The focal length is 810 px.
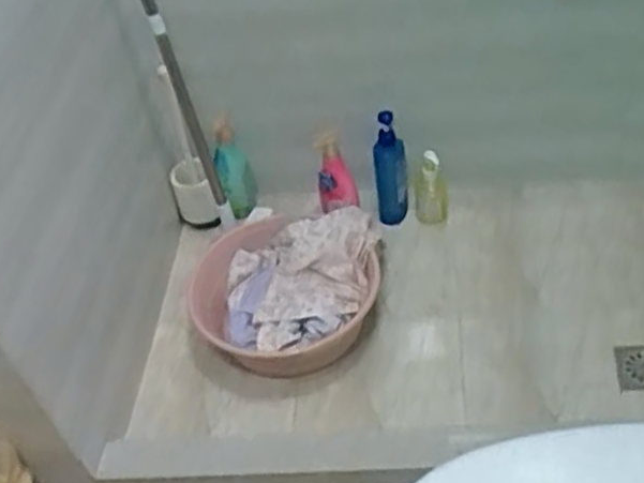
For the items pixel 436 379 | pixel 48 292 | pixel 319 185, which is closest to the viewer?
pixel 48 292

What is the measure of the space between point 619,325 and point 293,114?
83.3cm

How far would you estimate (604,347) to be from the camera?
1.50 m

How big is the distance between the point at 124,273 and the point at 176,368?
21.2cm

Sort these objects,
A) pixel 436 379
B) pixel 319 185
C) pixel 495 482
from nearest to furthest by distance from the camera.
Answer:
pixel 495 482 < pixel 436 379 < pixel 319 185

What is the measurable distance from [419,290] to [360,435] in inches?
15.73

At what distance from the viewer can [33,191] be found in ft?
4.58

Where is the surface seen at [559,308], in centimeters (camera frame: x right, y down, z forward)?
(47.5, 13.5, 159.4)

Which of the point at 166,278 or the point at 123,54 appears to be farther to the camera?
the point at 166,278

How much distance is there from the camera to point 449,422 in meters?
1.39

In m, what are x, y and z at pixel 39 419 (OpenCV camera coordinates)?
(-0.412, 0.261, 1.241)

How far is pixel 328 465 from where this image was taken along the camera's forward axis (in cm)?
135.6

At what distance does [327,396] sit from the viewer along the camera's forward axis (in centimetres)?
146.0

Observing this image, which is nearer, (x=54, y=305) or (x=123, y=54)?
(x=54, y=305)

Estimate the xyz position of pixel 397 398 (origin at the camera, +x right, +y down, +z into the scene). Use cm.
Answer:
(13.7, 28.6, 147.3)

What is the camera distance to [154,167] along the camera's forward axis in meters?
1.73

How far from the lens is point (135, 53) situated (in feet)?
5.11

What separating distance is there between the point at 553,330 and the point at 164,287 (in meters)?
0.81

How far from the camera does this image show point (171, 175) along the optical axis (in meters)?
1.79

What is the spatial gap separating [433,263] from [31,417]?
0.85 metres

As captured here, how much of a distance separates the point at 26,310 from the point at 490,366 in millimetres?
827

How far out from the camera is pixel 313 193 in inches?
71.92

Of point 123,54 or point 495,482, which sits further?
point 123,54
